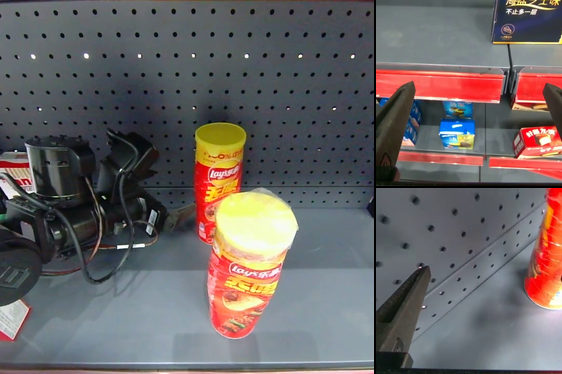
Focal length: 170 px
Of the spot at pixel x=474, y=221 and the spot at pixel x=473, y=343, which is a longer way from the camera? The spot at pixel x=473, y=343
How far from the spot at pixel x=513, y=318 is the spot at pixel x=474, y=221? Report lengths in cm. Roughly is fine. 12 centimetres
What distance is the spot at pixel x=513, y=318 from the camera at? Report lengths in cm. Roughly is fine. 19 centimetres
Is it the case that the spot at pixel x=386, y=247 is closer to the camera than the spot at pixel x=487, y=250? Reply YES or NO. YES
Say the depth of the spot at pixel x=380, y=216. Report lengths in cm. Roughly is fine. 11 centimetres
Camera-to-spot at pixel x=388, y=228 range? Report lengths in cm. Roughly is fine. 12 centimetres
